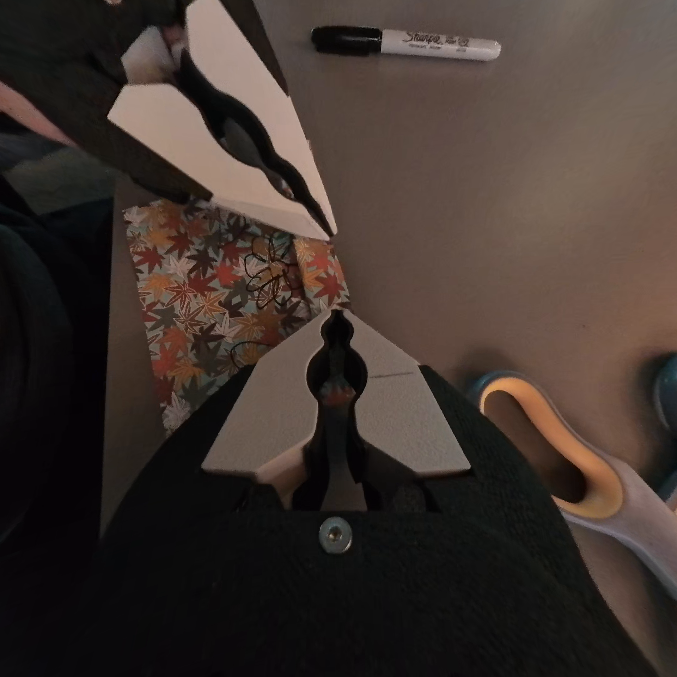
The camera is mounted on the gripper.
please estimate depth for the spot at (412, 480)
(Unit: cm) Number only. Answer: 6.4
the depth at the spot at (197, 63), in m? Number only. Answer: 0.110
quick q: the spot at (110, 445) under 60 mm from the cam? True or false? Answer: false
